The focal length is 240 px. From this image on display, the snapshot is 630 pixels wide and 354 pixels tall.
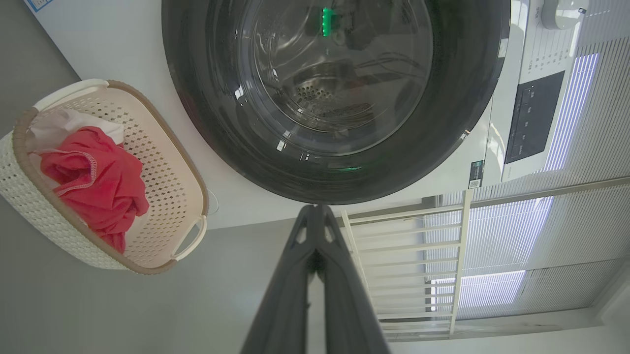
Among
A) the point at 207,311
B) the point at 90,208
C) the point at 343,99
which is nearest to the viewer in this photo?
the point at 90,208

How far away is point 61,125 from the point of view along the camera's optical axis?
29.7cm

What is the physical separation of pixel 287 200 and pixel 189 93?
28.4 centimetres

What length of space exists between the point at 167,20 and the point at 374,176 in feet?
1.315

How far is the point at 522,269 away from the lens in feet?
6.191

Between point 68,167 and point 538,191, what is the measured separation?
2.115 metres

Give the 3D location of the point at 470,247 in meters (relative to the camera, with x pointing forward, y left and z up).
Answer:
(1.830, -1.198, -0.588)

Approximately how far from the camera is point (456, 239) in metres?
1.767

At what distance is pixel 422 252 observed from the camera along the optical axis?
72.76 inches

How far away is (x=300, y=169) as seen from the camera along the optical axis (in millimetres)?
445

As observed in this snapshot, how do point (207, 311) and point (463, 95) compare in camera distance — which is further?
point (207, 311)

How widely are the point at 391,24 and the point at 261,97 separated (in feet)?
0.785

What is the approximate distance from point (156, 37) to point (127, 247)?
1.190ft

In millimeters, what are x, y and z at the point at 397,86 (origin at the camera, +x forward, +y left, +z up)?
(396, -137, 142)

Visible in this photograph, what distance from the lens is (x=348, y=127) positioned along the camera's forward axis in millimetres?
445

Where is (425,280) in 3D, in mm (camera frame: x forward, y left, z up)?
(1998, -929, -918)

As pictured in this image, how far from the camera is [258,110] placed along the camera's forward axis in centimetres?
42.2

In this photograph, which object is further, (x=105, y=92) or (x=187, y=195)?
(x=187, y=195)

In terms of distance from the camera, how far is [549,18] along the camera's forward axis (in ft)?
0.959

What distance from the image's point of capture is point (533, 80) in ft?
1.122

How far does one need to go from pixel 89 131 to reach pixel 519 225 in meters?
2.248

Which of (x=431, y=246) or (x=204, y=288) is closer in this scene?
(x=204, y=288)

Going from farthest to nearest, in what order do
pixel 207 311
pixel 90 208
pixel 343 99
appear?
pixel 207 311 > pixel 343 99 > pixel 90 208
